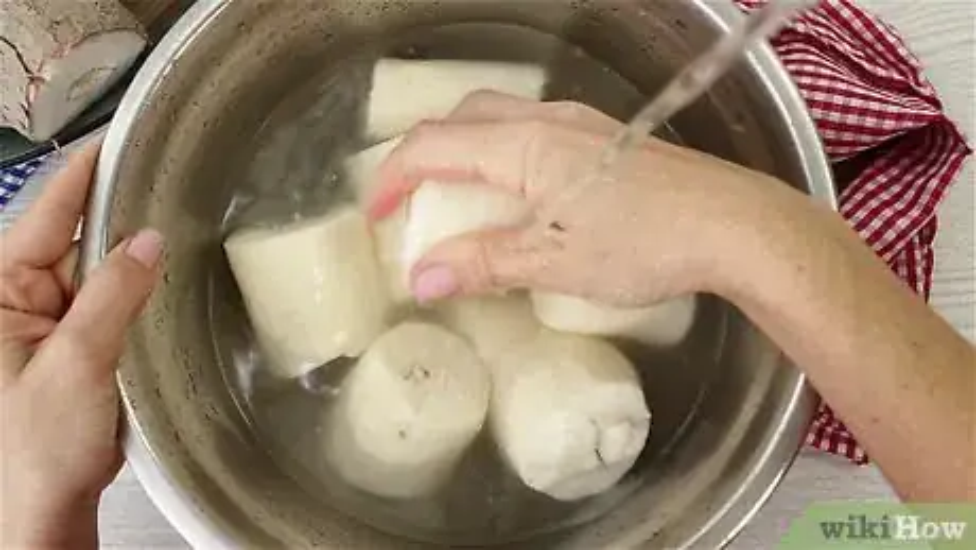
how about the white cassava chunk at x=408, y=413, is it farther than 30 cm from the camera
Yes
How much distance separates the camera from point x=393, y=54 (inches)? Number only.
30.8
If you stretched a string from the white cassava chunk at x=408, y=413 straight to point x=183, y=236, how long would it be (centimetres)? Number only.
12.0
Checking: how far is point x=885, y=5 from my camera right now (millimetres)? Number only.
803
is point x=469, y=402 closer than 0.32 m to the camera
No
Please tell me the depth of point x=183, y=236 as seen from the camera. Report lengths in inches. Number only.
28.8
